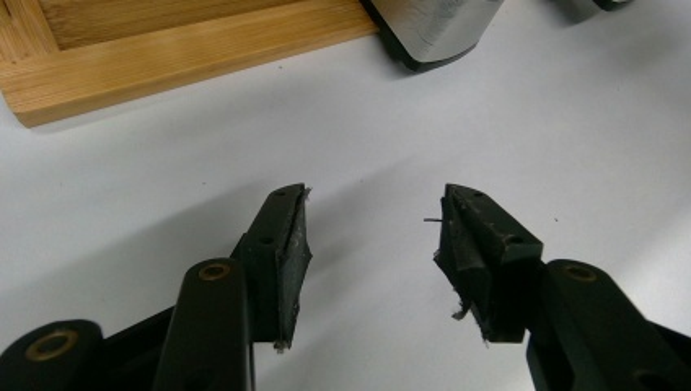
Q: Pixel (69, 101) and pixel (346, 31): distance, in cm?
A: I get 11.9 cm.
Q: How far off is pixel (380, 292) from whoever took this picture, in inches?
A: It's roughly 5.8 in from the lens.
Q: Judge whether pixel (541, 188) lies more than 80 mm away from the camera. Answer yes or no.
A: Yes
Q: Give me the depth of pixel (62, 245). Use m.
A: Looks like 0.118 m.
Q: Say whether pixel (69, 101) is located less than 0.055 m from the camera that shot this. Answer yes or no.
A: No
